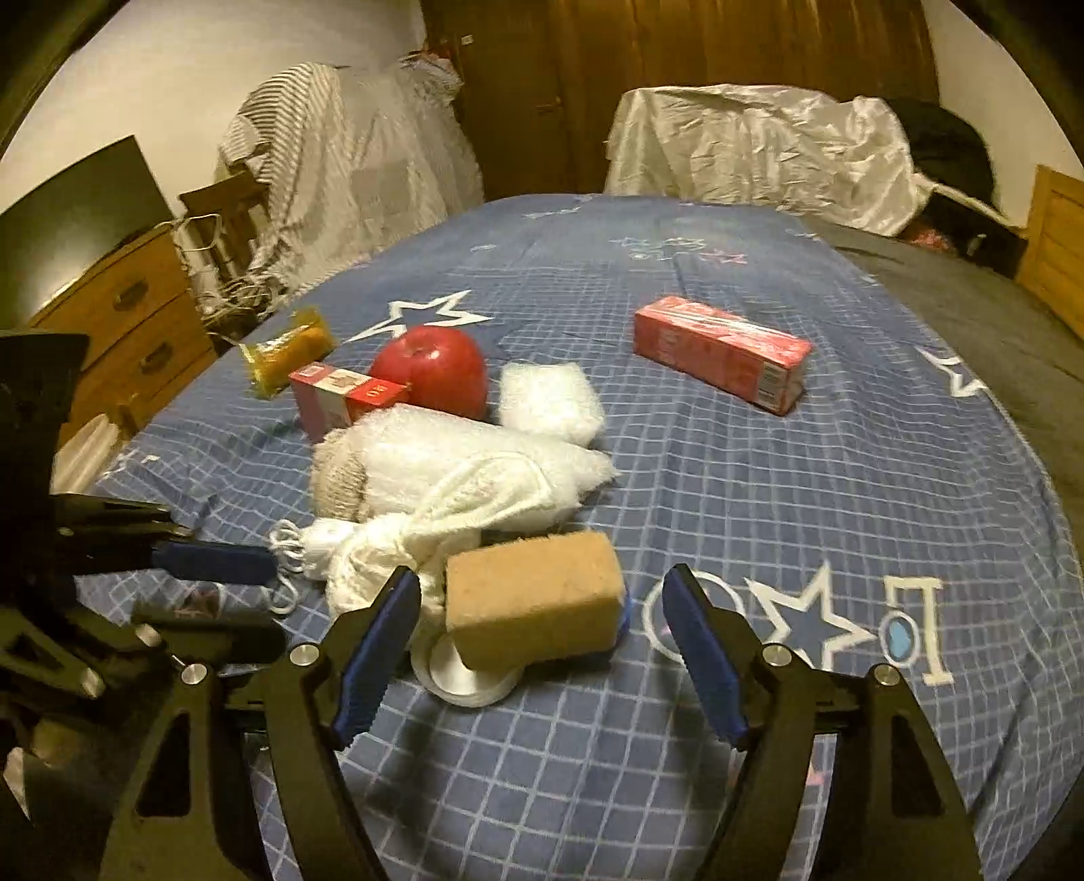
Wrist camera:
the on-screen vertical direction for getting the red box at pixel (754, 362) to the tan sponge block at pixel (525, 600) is down
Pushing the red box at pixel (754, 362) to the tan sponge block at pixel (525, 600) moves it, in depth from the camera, closer
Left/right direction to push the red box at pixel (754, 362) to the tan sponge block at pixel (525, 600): left.
